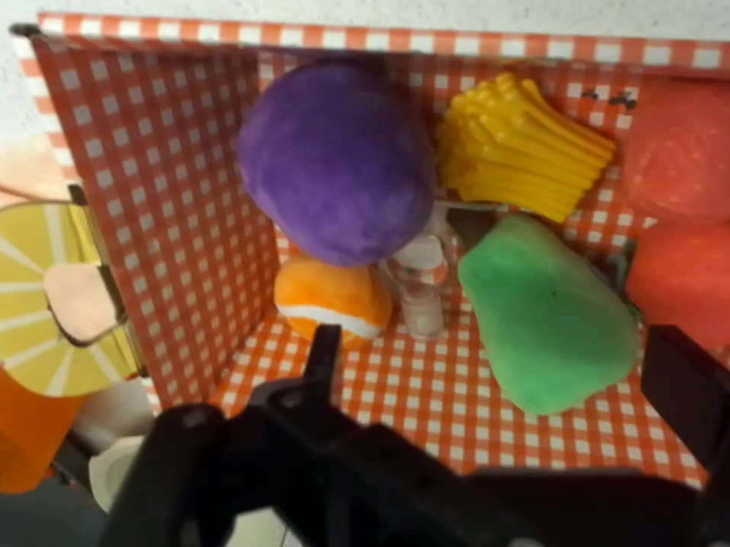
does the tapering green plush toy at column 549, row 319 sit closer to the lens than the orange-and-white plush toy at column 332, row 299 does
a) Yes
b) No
a) Yes
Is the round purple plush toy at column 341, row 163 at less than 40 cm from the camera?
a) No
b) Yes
b) Yes
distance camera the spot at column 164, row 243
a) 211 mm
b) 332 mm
a) 211 mm
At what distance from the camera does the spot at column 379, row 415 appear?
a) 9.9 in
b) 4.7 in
a) 9.9 in
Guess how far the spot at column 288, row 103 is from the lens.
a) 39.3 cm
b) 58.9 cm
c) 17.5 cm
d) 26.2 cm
c) 17.5 cm
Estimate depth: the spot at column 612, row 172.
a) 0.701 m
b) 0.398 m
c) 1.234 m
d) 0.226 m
d) 0.226 m
